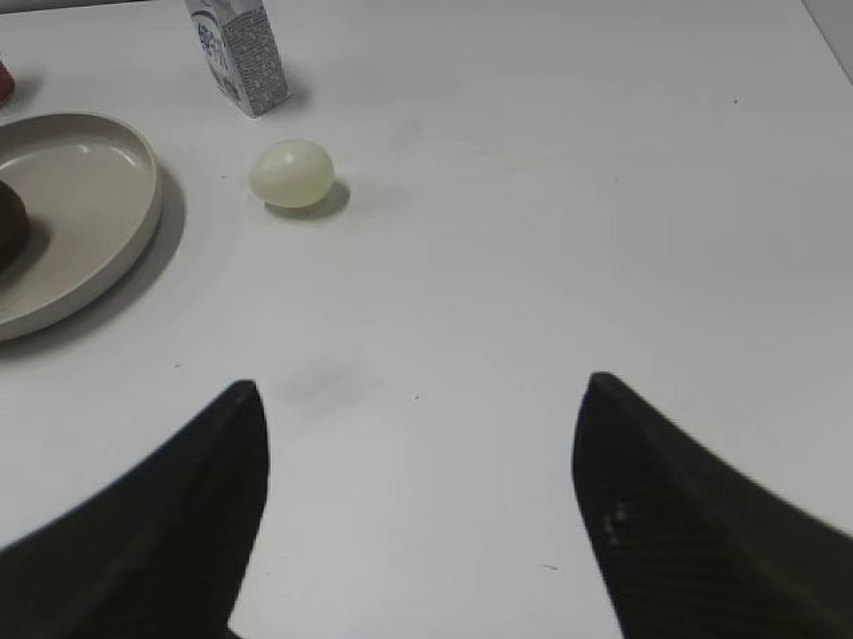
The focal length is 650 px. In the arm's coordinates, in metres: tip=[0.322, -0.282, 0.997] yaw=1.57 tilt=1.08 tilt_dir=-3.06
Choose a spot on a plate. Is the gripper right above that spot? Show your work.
Plate: at (80, 175)
Spot straight below the gripper: (487, 624)
Gap right in the image ≈ -0.254 m
Gap up in the image ≈ 0.287 m
Image right, in the arm's axes = (cos(yaw), sin(yaw)) = (cos(1.57), sin(1.57)) = (0.001, 1.000)
Image up, in the arm's axes = (-sin(yaw), cos(yaw)) = (-1.000, 0.001)
Move = gap right · image right + gap up · image up = -0.254 · (0.001, 1.000) + 0.287 · (-1.000, 0.001) = (-0.287, -0.254) m
New position = tip + move = (0.322, -0.282) + (-0.287, -0.254) = (0.035, -0.536) m
Distance to move = √((-0.287)² + (-0.254)²) = 0.383 m
Lined up (within 0.02 m)? 0.383 ≥ 0.02, so no
